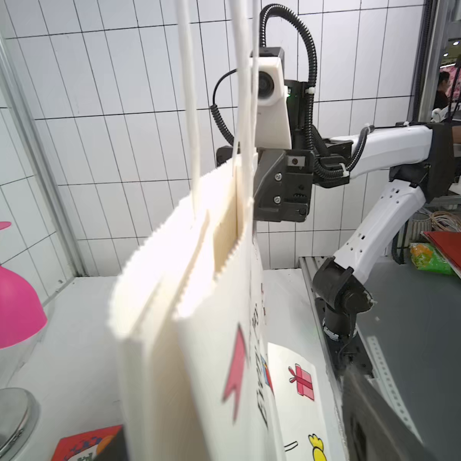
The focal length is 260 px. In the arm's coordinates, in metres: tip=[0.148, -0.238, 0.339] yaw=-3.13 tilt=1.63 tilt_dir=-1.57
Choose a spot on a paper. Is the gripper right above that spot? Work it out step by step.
Paper: pixel (294, 378)
Where the gripper would land: below the picture
Gap right in the picture ≈ 0.046 m
Gap up in the picture ≈ 0.219 m
Picture right, in the arm's axes = (cos(yaw), sin(yaw)) = (cos(-3.13), sin(-3.13)) = (-1.000, -0.012)
Picture up, in the arm's axes = (-sin(yaw), cos(yaw)) = (0.012, -1.000)
Move = gap right * picture right + gap up * picture up = 0.046 * (-1.000, -0.012) + 0.219 * (0.012, -1.000) = (-0.043, -0.220) m
Goal = tip + move = (0.148, -0.238) + (-0.043, -0.220) = (0.105, -0.458) m
Length of the move = sqrt((-0.043)^2 + (-0.220)^2) = 0.224 m
Lined up (within 0.02 m)? 0.224 >= 0.02, so no
